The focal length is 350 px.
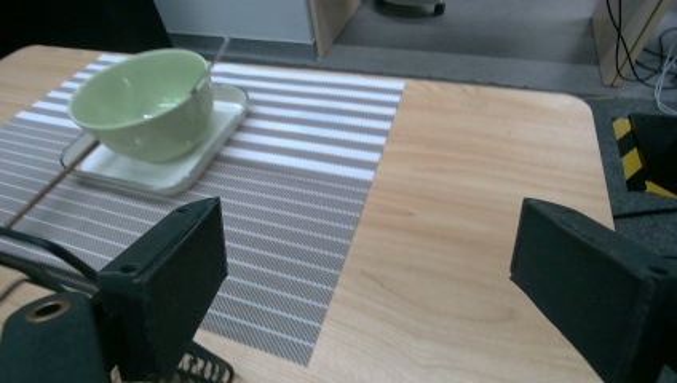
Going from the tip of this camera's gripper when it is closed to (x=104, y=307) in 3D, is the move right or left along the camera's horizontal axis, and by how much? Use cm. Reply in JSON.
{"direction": "left", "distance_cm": 4.9}

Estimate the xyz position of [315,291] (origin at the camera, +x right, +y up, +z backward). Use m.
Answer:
(-0.015, -0.068, -0.234)

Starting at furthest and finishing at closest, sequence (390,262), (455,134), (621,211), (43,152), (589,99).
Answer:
(589,99)
(621,211)
(43,152)
(455,134)
(390,262)

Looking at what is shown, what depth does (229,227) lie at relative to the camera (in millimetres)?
276

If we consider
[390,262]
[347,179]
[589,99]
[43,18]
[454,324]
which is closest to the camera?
[454,324]

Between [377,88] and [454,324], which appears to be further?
[377,88]

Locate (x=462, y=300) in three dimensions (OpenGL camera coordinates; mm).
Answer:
(79, -70, -220)

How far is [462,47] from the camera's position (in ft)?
4.97

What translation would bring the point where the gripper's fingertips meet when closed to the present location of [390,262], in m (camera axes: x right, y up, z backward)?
(0.028, -0.043, -0.130)

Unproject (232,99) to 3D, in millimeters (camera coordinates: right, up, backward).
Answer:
(-115, 99, -377)

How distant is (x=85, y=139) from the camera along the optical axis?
372mm

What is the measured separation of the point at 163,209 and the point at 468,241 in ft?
0.81

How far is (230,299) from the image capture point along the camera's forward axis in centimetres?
23.7

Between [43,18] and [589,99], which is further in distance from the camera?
[43,18]

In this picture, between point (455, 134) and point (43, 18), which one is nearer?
point (455, 134)

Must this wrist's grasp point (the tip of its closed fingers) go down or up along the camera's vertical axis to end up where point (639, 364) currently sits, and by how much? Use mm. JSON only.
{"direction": "down", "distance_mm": 24}

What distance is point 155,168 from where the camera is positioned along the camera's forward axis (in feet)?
1.07

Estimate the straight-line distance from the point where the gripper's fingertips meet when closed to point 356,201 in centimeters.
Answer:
16.7

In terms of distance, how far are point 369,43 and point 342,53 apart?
142 millimetres

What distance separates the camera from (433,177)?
28.7 centimetres

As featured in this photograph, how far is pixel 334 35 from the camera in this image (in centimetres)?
166.1

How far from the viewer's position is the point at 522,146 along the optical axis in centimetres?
30.0

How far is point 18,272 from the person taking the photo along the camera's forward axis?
0.882 ft

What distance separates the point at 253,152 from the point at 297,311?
0.16 metres

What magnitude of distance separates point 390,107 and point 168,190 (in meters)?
0.22

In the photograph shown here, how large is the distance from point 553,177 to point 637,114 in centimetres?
118.1

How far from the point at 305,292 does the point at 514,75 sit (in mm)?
1415
